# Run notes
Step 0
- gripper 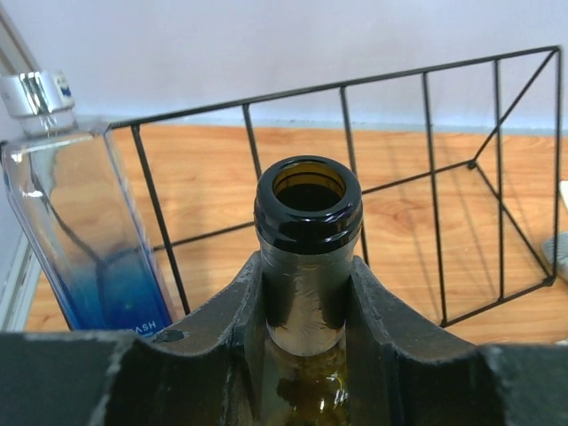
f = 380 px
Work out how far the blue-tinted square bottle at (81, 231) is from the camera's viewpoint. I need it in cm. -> approx. 24.8 cm
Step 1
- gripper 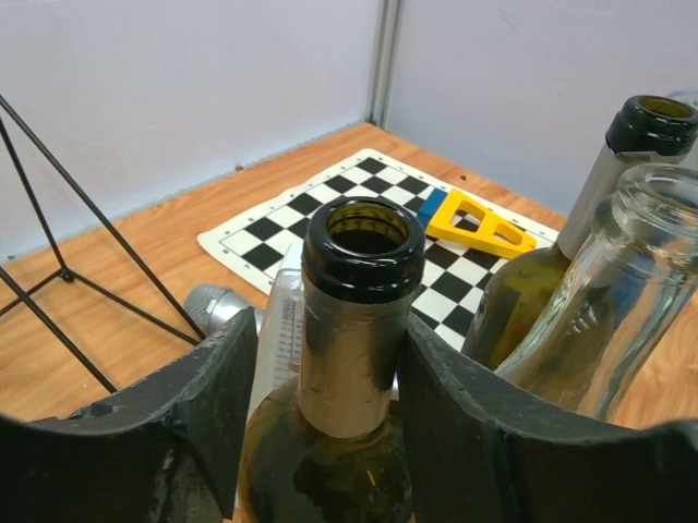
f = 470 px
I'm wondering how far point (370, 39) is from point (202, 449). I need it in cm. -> approx. 82.1 cm
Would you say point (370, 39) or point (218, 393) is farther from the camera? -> point (370, 39)
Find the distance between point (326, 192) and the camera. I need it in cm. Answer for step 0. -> approx. 10.8 cm
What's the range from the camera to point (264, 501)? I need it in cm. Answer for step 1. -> approx. 14.9 cm
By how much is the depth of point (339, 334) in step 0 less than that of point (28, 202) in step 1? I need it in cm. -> 37.7 cm
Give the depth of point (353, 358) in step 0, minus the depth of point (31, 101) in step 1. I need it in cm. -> -35.2 cm
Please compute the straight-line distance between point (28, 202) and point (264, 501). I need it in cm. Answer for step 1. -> approx. 50.7 cm
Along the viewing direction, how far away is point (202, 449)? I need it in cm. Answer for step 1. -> approx. 8.0 cm
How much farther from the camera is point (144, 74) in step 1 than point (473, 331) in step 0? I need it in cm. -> 10.4 cm
